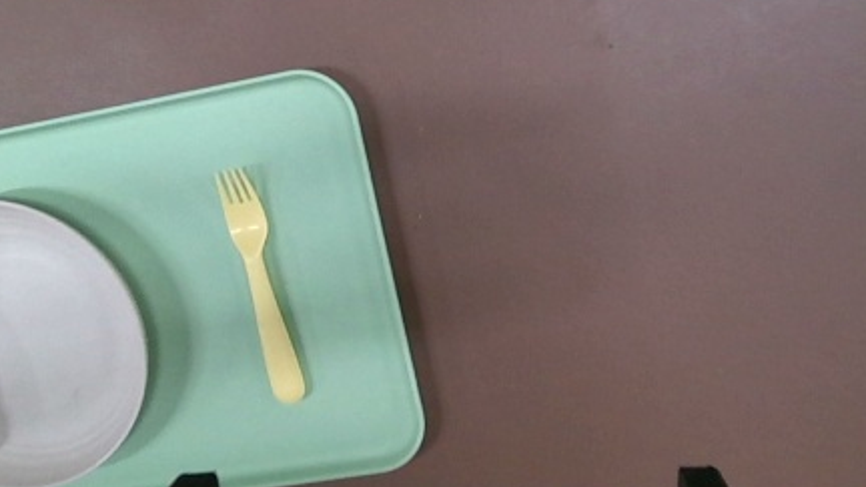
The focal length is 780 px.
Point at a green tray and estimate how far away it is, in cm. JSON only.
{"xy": [121, 173], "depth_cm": 49.5}
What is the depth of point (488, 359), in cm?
50.3
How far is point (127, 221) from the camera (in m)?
0.501
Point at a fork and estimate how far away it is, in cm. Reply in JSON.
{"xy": [245, 213], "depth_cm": 49.2}
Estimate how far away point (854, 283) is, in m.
0.477
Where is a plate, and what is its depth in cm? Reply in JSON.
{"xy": [49, 349], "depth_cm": 52.1}
